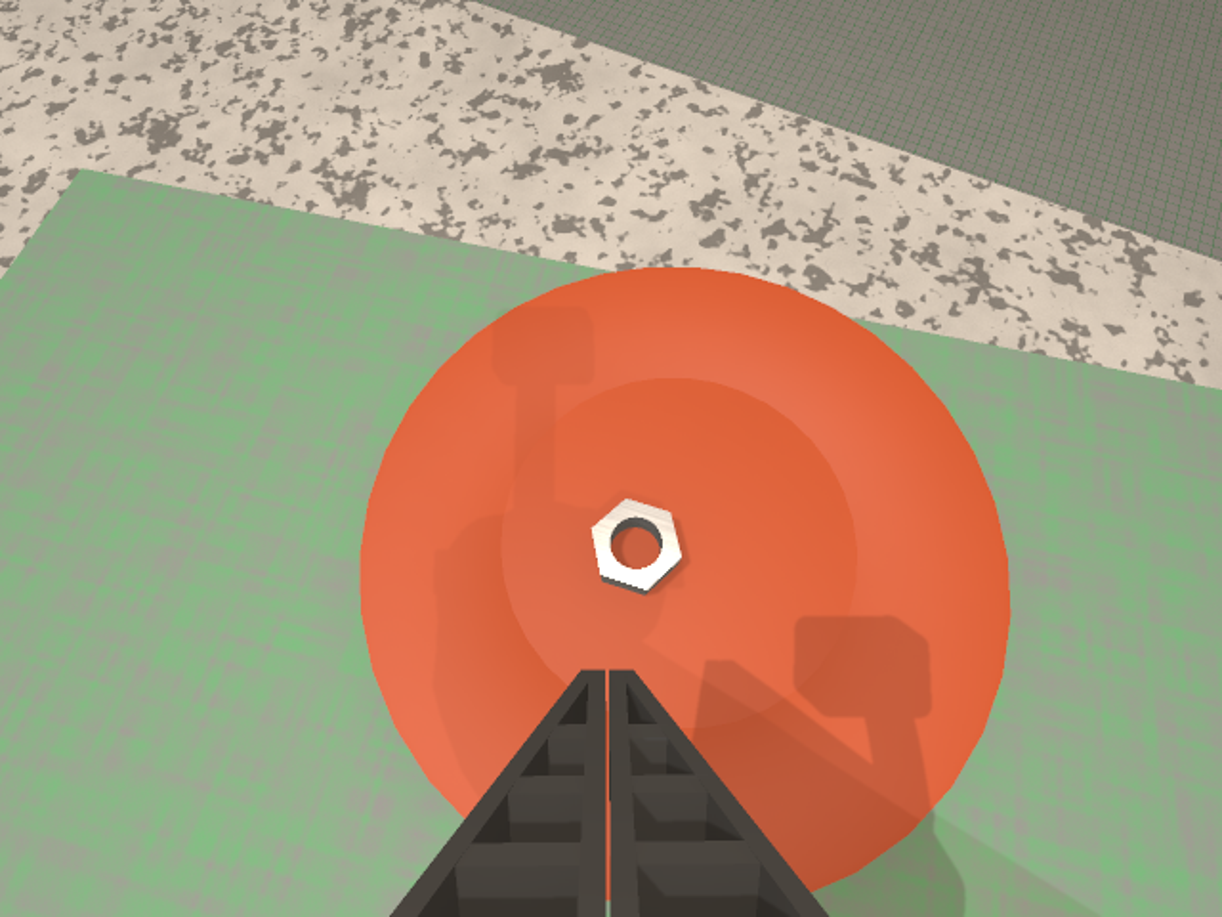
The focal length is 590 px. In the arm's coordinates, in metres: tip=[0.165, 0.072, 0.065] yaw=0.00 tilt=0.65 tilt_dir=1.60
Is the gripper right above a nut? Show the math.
Nut: at (646, 522)
Where the gripper would land if it went straight down: (613, 691)
Gap right in the image ≈ 0.014 m
Gap up in the image ≈ 0.063 m
Image right, in the arm's axes = (cos(yaw), sin(yaw)) = (cos(0.00), sin(0.00)) = (1.000, 0.000)
Image up, in the arm's axes = (-sin(yaw), cos(yaw)) = (0.000, 1.000)
Move = gap right × image right + gap up × image up = 0.014 × (1.000, 0.000) + 0.063 × (0.000, 1.000) = (0.014, 0.063) m
Goal = tip + move = (0.165, 0.072) + (0.014, 0.063) = (0.179, 0.135) m
Distance to move = √(0.014² + 0.063²) = 0.065 m
Lined up (within 0.02 m)? 0.065 ≥ 0.02, so no
